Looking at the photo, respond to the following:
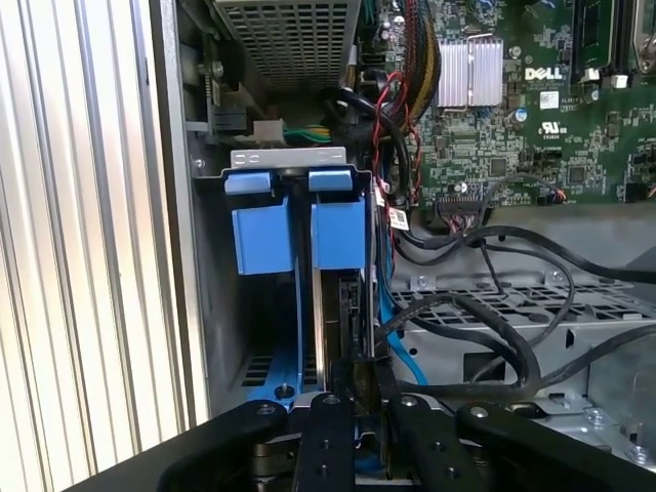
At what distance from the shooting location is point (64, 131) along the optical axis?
0.973ft

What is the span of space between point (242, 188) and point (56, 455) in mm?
324

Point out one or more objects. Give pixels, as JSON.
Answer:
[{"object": "blue wire", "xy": [395, 344]}]

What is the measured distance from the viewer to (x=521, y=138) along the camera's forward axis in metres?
0.29

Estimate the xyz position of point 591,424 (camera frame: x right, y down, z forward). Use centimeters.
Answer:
(13.8, 9.0, 20.9)

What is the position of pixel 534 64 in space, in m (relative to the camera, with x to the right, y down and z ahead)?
(0.146, -0.132, 0.282)

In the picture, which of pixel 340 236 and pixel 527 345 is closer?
pixel 340 236

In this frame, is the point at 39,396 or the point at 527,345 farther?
the point at 39,396

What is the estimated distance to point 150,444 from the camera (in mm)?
332

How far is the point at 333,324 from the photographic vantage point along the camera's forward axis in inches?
6.76

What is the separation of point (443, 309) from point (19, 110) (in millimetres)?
329

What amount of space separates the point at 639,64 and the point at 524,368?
240mm

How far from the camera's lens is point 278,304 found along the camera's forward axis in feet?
1.00

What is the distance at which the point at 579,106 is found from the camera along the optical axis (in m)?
0.29

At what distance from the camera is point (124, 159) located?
0.987 ft

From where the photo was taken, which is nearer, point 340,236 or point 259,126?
point 340,236

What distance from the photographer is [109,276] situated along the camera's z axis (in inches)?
12.31

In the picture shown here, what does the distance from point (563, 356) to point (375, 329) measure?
0.12m
